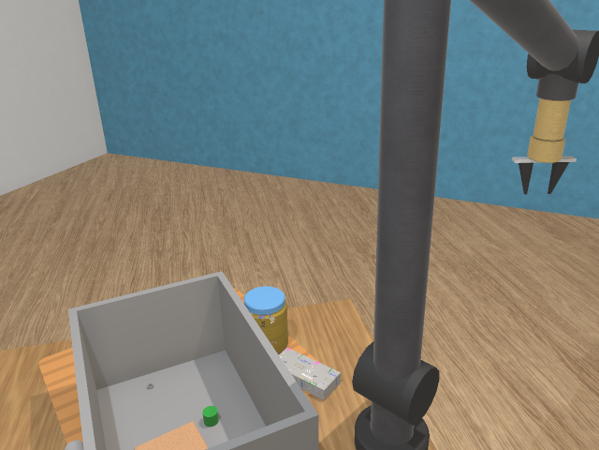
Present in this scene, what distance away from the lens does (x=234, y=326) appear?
0.86 m

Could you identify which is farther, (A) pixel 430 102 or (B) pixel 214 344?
(B) pixel 214 344

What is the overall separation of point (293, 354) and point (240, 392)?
11.8 centimetres

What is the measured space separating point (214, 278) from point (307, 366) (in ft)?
0.74

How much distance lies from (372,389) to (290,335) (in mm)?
344

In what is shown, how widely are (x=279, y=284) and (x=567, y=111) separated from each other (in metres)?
1.92

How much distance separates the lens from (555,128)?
2.975 ft

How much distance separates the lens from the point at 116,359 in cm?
88.0

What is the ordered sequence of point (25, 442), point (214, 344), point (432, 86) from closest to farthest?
point (432, 86)
point (25, 442)
point (214, 344)

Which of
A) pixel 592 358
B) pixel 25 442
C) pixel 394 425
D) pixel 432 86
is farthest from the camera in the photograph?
pixel 592 358

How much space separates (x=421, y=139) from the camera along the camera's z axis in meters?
0.53

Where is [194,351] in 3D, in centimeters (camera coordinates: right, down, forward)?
(-19.7, 23.6, 94.6)

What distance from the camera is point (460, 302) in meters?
2.47

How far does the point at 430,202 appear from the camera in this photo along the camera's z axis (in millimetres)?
569

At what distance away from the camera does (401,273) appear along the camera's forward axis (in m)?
0.60

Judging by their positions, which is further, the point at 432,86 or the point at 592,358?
the point at 592,358

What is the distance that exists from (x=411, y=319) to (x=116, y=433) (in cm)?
50.7

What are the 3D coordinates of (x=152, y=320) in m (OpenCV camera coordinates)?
(-0.257, 0.166, 0.881)

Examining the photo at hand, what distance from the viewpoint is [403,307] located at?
0.62 meters

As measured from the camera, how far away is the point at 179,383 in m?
0.90

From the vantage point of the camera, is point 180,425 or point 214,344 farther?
point 214,344

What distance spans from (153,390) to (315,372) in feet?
0.94

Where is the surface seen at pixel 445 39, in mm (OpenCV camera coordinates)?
(143, -181, 494)
